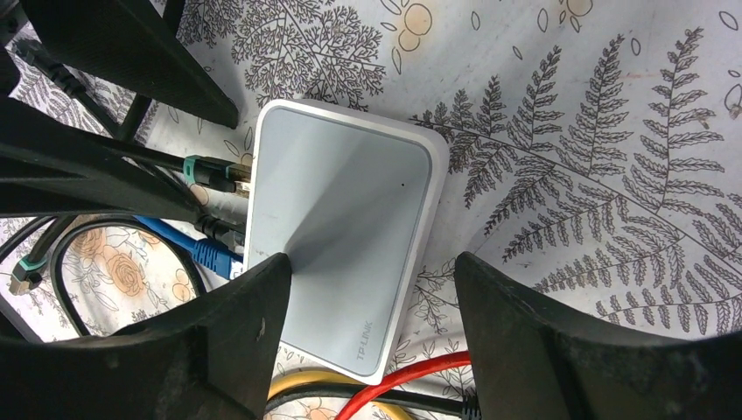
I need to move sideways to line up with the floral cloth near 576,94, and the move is 6.8cm to the right.
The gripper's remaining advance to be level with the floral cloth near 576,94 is 2.9cm.
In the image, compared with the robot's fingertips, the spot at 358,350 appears lower.
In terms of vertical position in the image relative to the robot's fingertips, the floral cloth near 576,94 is further up.
